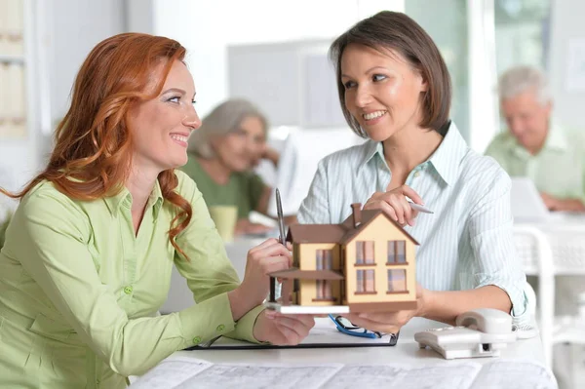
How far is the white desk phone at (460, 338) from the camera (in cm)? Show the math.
Edge pixels: (414, 340), (515, 332)
Actual size across the line of sight ≈ 14.5 cm
Size in the image = √((515 - 414)² + (340 - 332)²) = 101 px
Focal length ≈ 1320 px
Depth = focal length × actual size / size in the image = 1320 × 14.5 / 101 = 189.5 cm
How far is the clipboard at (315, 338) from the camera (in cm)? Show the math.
Edge pixels: (187, 348), (396, 343)
Actual size across the line of sight ≈ 32.3 cm
Size in the image = √((396 - 187)² + (348 - 343)²) = 209 px
Depth = focal length × actual size / size in the image = 1320 × 32.3 / 209 = 204.0 cm
